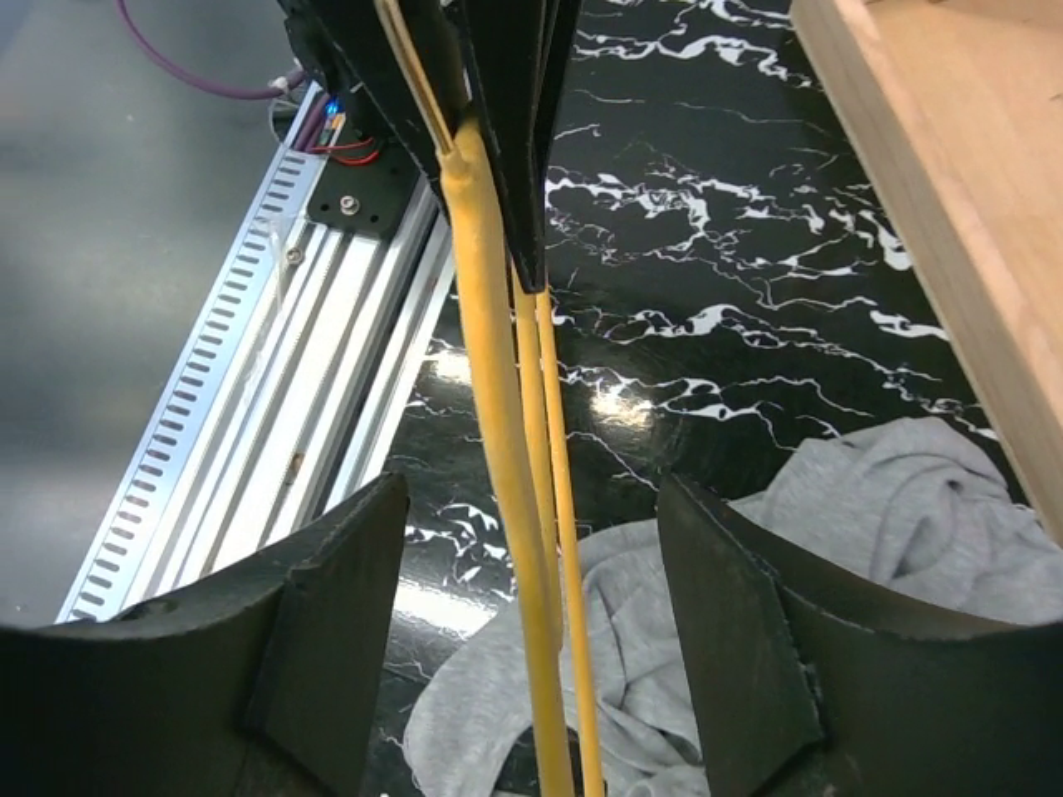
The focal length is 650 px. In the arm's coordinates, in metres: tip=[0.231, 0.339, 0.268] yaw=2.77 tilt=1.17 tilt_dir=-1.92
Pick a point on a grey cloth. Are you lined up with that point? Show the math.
Grey cloth: at (899, 502)
Spot straight below the gripper: (530, 490)
Error right in the picture ≈ 0.160 m
Error up in the picture ≈ 0.019 m
Picture right, in the arm's axes = (cos(yaw), sin(yaw)) = (cos(2.77), sin(2.77)) = (-0.932, 0.363)
Picture up, in the arm's axes = (-sin(yaw), cos(yaw)) = (-0.363, -0.932)
Move = error right * picture right + error up * picture up = 0.160 * (-0.932, 0.363) + 0.019 * (-0.363, -0.932) = (-0.156, 0.040) m
New position = tip + move = (0.231, 0.339) + (-0.156, 0.040) = (0.075, 0.379) m
Length of the move = sqrt((-0.156)^2 + 0.040^2) = 0.161 m
Lined up (within 0.02 m)? 0.161 >= 0.02, so no
